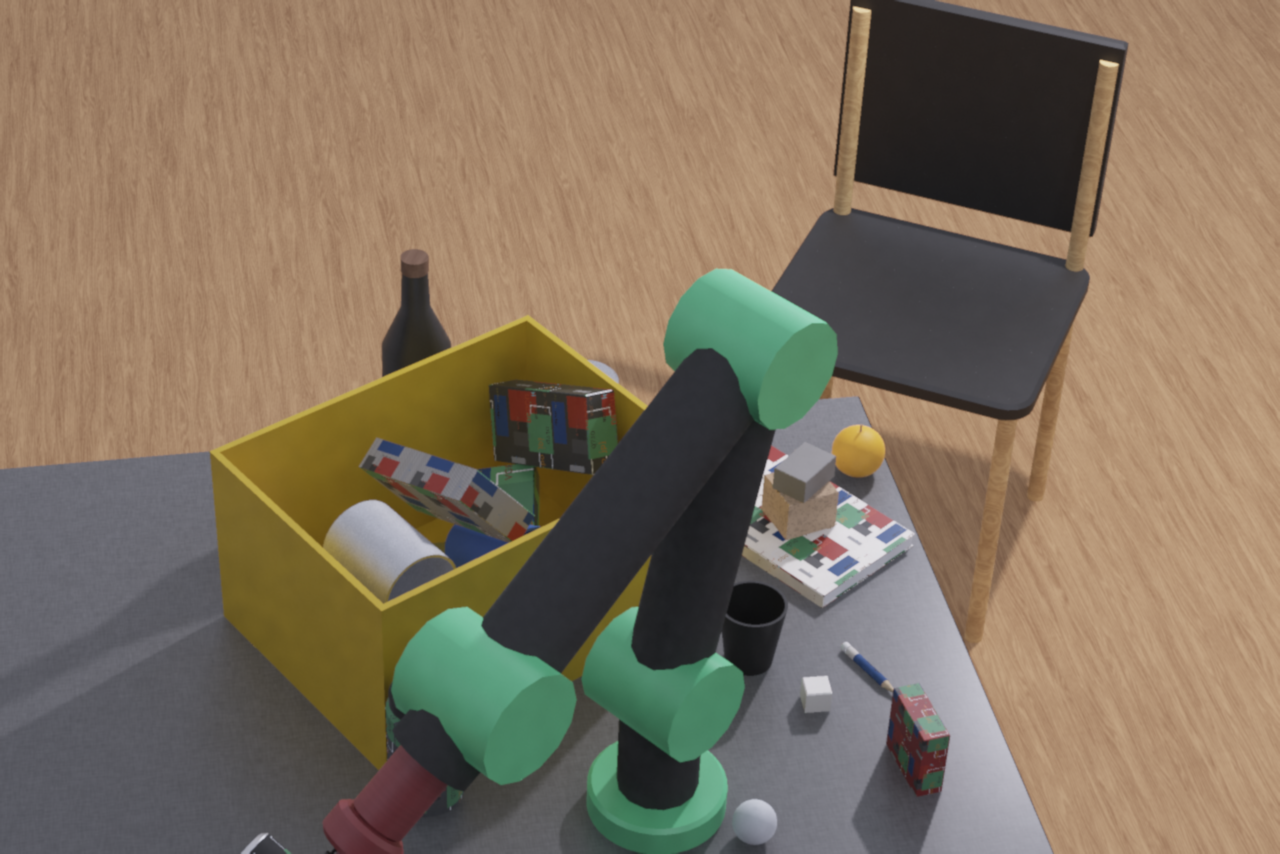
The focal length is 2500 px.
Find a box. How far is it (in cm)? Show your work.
Location: (804, 472)
Opposite edges: (781, 492), (826, 452)
Size in pixels = √((826 − 781)² + (492 − 452)²) = 60 px
True size ≈ 6.9 cm
Distance = focal length × true size / size in pixels = 2500 × 6.9 / 60 = 287.5 cm
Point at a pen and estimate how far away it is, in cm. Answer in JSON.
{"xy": [866, 666], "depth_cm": 259.1}
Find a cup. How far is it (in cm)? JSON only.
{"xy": [753, 626], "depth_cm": 253.1}
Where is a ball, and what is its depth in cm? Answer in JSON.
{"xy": [754, 822], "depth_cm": 237.2}
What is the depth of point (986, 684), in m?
3.792
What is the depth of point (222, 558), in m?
2.574
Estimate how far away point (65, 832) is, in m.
2.379
